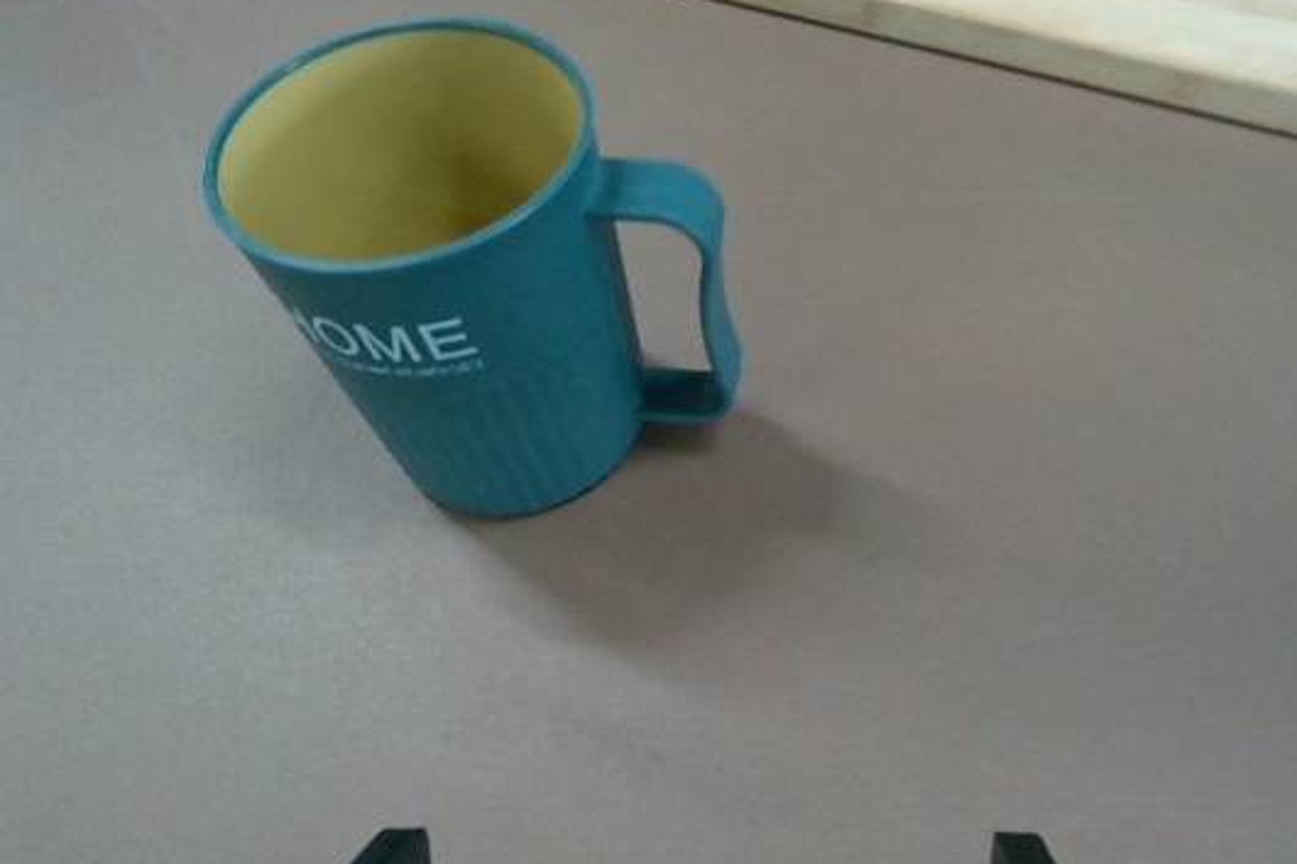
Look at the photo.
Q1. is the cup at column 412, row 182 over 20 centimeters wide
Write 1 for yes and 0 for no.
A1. 0

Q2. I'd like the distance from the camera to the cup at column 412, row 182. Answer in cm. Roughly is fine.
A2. About 25 centimeters from the camera.

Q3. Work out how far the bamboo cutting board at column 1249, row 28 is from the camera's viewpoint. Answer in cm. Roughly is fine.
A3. The bamboo cutting board at column 1249, row 28 sits about 33 centimeters away.

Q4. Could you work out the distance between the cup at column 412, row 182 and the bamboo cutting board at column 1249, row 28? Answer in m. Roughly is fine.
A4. About 0.29 meters.

